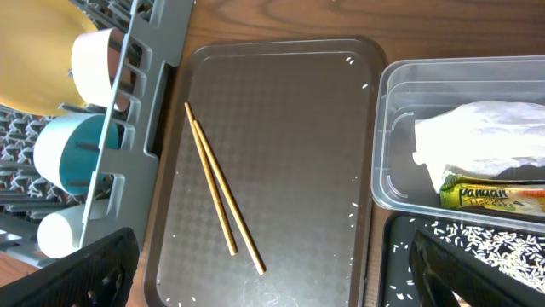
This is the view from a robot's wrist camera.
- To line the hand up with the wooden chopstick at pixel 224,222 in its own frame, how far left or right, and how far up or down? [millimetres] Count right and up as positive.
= [-64, -174]
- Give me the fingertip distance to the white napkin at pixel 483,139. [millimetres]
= 283
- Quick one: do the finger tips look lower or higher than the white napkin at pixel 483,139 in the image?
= lower
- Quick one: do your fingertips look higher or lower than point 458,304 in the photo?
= higher
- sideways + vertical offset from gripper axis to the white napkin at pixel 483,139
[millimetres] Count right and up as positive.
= [212, -31]
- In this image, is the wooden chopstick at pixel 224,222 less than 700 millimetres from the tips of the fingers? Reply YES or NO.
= YES
